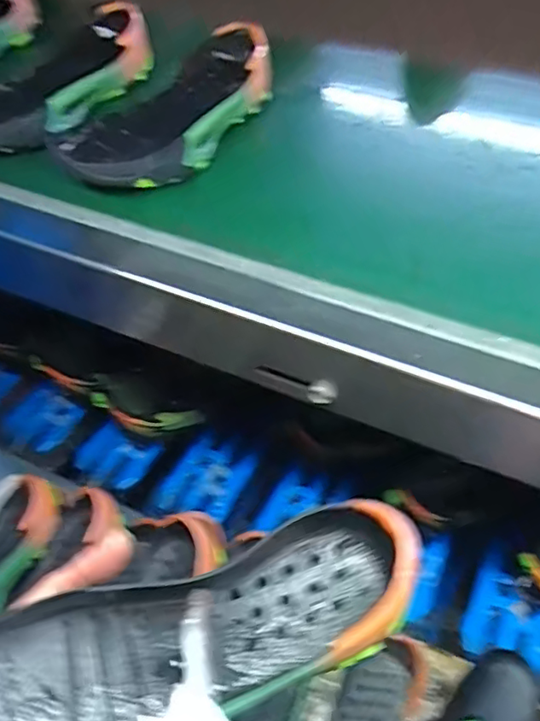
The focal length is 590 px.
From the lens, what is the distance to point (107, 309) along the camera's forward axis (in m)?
0.514

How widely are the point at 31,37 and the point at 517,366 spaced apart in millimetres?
665

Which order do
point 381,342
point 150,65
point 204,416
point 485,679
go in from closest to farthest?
1. point 381,342
2. point 485,679
3. point 150,65
4. point 204,416

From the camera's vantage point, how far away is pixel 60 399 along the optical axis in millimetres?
905

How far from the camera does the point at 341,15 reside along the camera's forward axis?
1.903ft

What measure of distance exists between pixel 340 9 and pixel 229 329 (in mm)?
343

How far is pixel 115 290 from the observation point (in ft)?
1.586

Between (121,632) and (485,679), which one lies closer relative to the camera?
(121,632)

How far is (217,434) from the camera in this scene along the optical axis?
820 mm

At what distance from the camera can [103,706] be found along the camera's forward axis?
0.983ft

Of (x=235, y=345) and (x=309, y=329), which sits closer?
(x=309, y=329)

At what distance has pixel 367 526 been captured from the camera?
32.8cm

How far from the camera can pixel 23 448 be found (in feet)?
2.860

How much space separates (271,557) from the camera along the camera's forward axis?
0.331 metres

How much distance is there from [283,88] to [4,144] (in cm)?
26.8

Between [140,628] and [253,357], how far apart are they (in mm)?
208

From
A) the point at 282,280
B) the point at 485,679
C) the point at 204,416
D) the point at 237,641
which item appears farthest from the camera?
the point at 204,416

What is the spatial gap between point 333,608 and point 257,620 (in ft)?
0.141

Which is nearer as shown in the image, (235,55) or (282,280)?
(282,280)

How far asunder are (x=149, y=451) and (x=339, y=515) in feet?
1.801

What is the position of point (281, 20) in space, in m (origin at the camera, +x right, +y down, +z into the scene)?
(0.012, -0.291, 0.534)

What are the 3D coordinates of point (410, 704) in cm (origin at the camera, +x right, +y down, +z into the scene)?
(14.1, 34.6, 55.8)

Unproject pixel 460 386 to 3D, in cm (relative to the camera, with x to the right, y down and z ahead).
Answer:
(12.0, 1.7, 36.5)
